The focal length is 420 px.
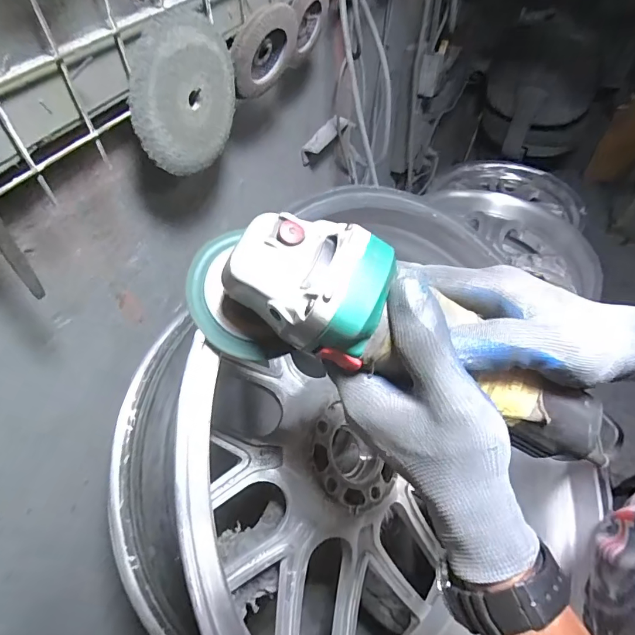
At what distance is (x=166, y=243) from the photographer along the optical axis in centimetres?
50.6

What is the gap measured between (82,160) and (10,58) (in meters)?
0.101

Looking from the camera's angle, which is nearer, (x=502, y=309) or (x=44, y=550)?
(x=502, y=309)

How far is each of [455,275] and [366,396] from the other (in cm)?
9.3

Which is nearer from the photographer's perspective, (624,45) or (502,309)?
(502,309)

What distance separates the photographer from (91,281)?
419 millimetres

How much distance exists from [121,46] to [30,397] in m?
0.325

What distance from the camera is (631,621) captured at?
0.884 ft

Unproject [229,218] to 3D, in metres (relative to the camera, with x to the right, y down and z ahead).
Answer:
(-0.124, -0.140, 0.595)

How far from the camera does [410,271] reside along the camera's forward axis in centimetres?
26.4

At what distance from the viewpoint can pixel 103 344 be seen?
47.5cm

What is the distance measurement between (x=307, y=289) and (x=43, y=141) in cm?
22.9

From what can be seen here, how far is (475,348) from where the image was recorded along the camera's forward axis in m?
0.219

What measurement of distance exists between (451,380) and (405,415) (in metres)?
0.035

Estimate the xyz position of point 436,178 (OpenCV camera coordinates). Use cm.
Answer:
(38.3, -44.4, 135.0)

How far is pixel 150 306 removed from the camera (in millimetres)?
517

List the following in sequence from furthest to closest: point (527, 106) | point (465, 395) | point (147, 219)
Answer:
point (527, 106) > point (147, 219) > point (465, 395)

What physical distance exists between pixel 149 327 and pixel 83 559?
1.076 feet

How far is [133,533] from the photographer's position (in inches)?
15.78

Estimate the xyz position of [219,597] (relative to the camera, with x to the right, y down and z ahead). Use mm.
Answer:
(-56, 161, 241)

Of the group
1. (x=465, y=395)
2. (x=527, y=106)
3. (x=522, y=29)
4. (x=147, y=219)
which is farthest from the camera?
(x=527, y=106)

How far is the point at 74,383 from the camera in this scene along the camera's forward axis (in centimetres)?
45.9

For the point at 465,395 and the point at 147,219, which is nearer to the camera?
the point at 465,395
